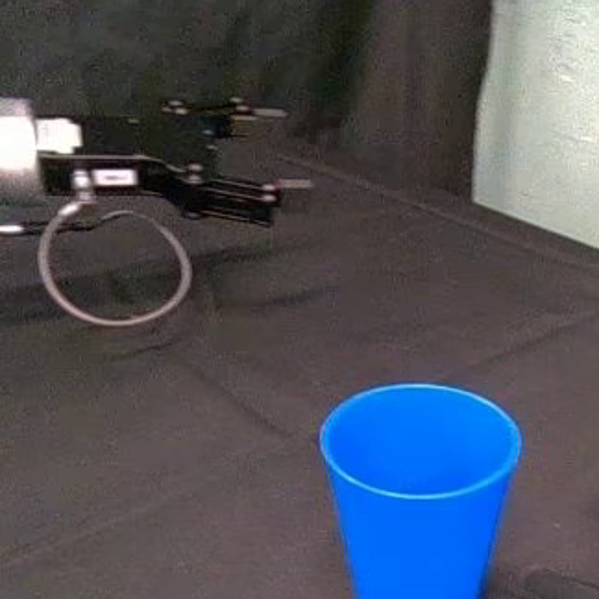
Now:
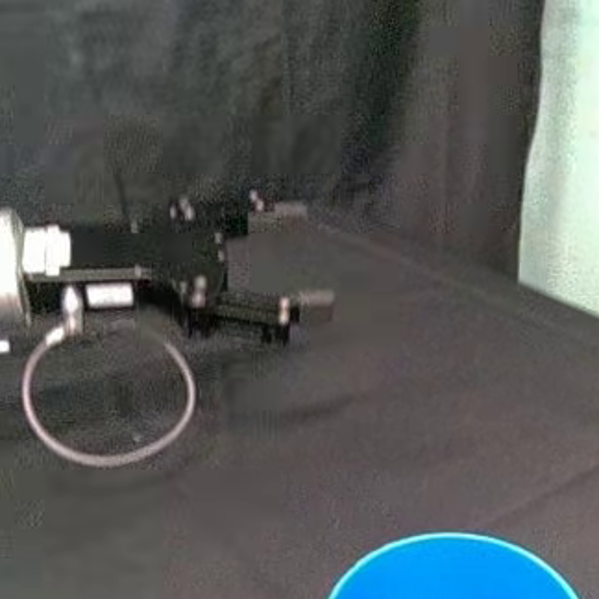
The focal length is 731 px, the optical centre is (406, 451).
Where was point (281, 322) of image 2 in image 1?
[266, 201]
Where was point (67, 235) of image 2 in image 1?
[75, 125]
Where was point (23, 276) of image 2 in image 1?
[39, 155]
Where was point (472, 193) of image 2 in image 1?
[430, 128]
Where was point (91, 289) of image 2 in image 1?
[97, 172]
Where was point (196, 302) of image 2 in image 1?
[193, 181]
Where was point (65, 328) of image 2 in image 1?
[77, 201]
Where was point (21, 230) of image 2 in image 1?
[34, 118]
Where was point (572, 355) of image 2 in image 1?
[519, 258]
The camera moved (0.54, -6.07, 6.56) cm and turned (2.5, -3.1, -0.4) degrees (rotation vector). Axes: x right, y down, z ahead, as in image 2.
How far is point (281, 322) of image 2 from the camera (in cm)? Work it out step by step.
Match in image 1: (266, 201)
Lens distortion: small
Without the rotation = (266, 201) rotated by (-2.5, 3.1, 0.4) degrees = (310, 237)
Disparity in y = 237 - 322 = -85 px
Pixels from centre = 237 - 451 = -214 px
Depth = (focal length × move down - pixels from centre × move ahead) / disparity = (731 × (-6.07) - (-214) × 6.56) / (-85) = (-4437.17 - (-1403.84)) / (-85) = -3033.33 / (-85) = 35.7 cm
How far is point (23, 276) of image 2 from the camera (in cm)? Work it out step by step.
Match in image 1: (39, 155)
Lens distortion: small
Without the rotation = (39, 155) rotated by (-2.5, 3.1, 0.4) degrees = (95, 196)
Disparity in y = 196 - 276 = -80 px
Pixels from centre = 196 - 451 = -255 px
Depth = (focal length × move down - pixels from centre × move ahead) / disparity = (731 × (-6.07) - (-255) × 6.56) / (-80) = (-4437.17 - (-1672.8)) / (-80) = -2764.37 / (-80) = 34.6 cm
